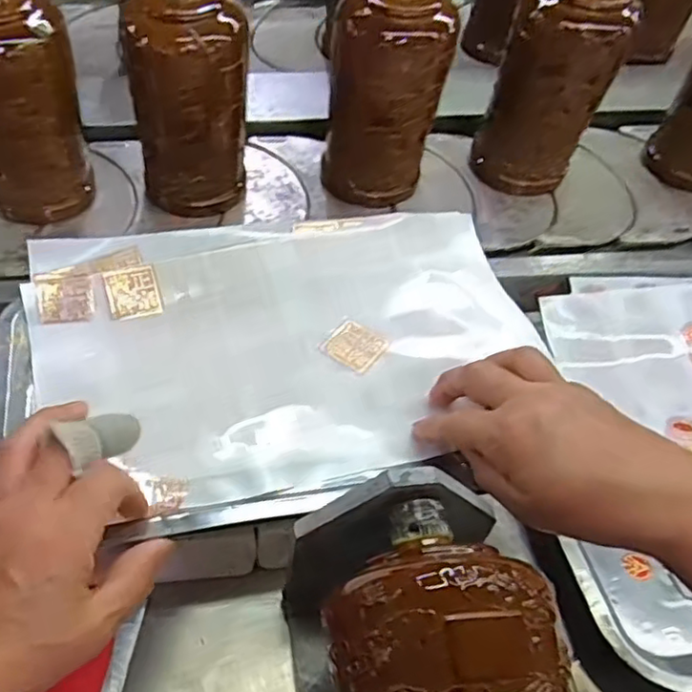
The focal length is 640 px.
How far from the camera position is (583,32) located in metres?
0.554

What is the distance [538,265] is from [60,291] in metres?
0.376

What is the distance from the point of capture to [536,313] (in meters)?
0.528

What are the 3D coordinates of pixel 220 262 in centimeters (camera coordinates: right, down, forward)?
(-9.1, -5.7, 45.5)

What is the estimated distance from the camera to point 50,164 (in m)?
0.503

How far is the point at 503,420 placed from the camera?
0.326m

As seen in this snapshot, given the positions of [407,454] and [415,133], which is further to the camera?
[415,133]

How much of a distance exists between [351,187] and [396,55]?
0.116 meters

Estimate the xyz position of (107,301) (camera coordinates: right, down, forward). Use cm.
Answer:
(-16.6, -3.0, 43.0)

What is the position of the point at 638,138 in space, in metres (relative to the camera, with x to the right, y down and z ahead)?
(0.290, -0.205, 0.715)

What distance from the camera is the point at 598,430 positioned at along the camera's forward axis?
314 millimetres

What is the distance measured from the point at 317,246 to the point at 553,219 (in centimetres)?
25.4

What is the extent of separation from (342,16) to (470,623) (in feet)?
1.482

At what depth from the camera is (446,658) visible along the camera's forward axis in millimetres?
215

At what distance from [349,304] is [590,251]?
0.804 feet

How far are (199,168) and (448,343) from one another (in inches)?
10.02

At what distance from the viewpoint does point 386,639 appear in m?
0.224

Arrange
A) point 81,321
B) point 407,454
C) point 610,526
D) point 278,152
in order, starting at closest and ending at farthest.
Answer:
point 610,526 < point 407,454 < point 81,321 < point 278,152

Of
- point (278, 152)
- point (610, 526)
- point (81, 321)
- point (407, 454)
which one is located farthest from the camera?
point (278, 152)

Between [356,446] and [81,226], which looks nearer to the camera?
[356,446]

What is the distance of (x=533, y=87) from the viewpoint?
1.874 ft

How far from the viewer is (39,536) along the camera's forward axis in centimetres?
25.8
